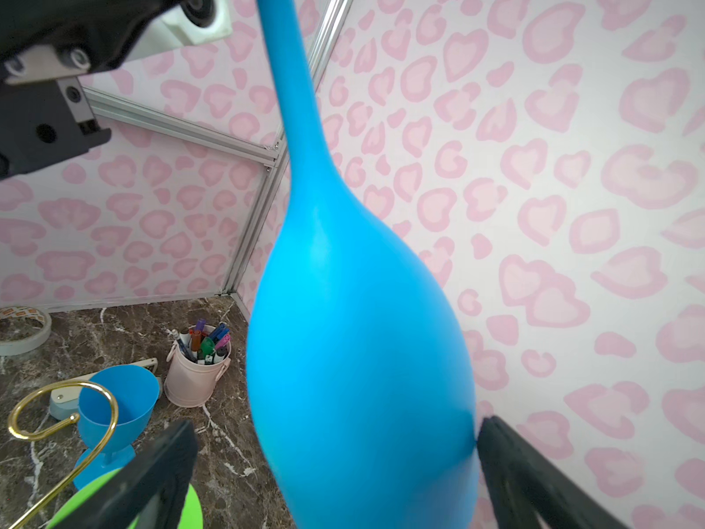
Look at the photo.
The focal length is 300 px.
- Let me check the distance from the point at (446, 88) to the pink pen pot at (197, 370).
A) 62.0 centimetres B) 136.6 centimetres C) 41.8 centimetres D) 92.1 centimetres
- A
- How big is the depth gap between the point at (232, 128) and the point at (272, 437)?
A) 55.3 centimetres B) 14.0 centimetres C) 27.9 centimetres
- A
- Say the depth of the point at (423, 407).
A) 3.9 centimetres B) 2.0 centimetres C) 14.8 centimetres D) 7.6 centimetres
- D
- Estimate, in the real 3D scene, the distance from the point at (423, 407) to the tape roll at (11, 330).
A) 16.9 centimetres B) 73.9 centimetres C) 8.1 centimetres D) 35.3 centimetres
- B
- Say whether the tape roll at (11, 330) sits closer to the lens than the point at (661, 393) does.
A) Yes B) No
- B
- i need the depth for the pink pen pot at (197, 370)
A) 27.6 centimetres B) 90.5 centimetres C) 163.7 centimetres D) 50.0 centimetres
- D
